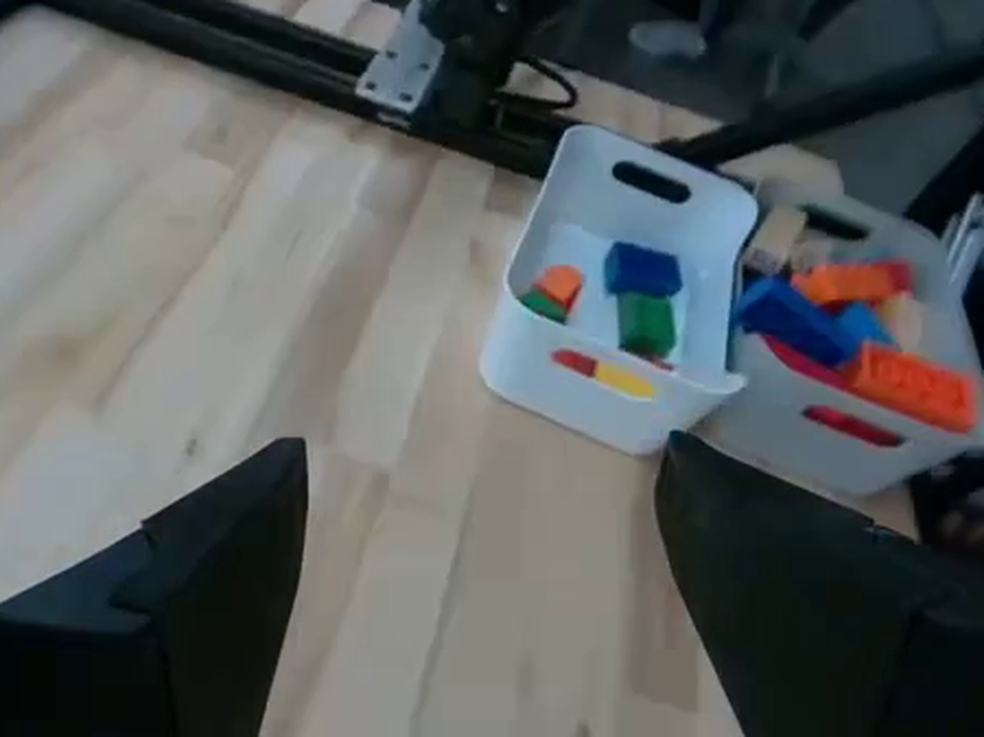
Q1. Looking at the fingertips, which is closer: the short-block tray at (549, 394) or the long-block tray at (888, 451)?
A1. the short-block tray

